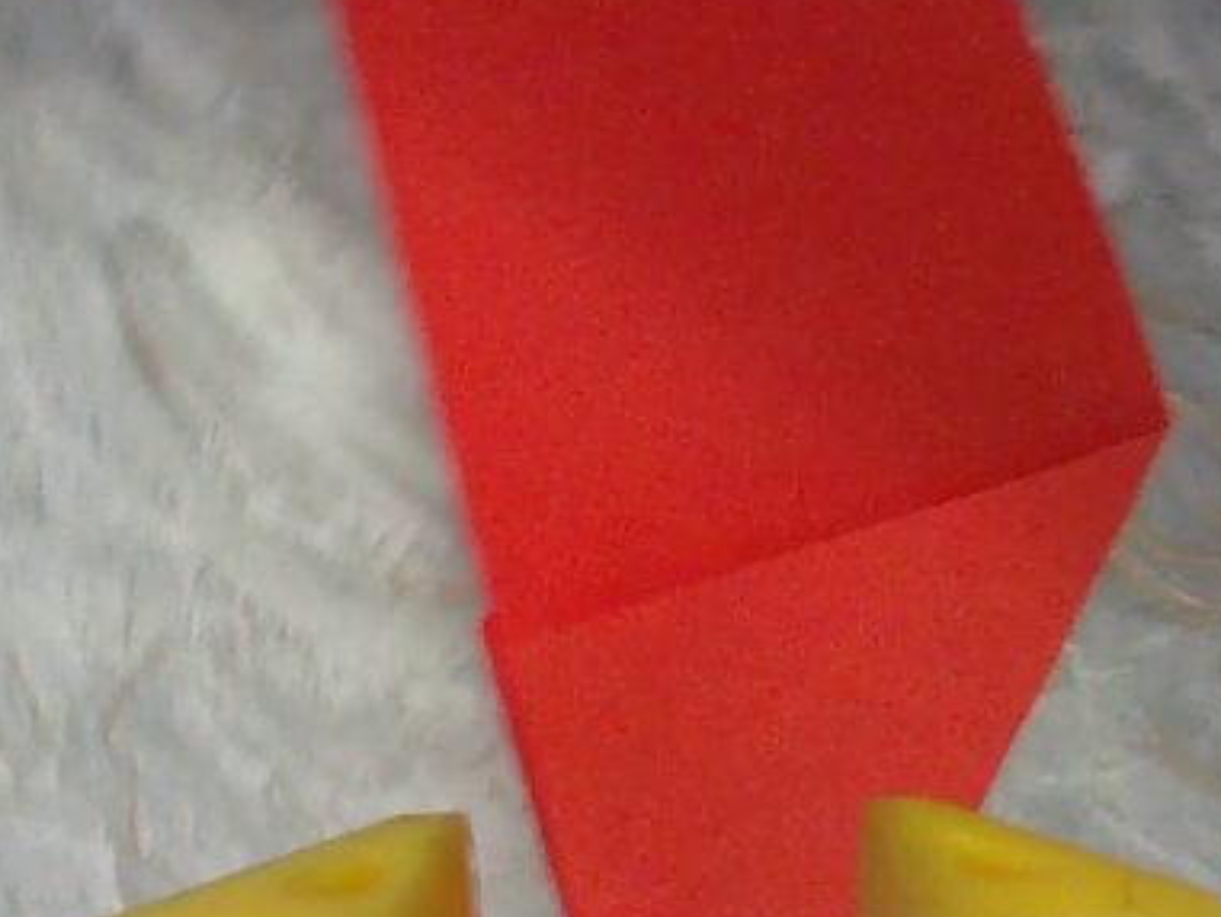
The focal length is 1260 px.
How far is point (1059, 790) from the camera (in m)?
0.17
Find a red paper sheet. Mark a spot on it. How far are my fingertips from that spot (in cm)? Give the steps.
Where the fingertips would meet: at (669, 866), depth ≈ 9.3 cm
Red paper sheet: at (802, 408), depth ≈ 17.4 cm
Forward = object depth − fingertip depth = 17.4 − 9.3 = 8.1 cm
Right of the fingertips ≈ 1.9 cm
Down from the fingertips ≈ -3.3 cm
Straight-line distance = √(forward² + right² + down²) = √(8.1² + 1.9² + (-3.3)²) = 9.0 cm
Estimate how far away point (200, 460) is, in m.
0.20
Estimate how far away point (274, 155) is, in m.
0.20
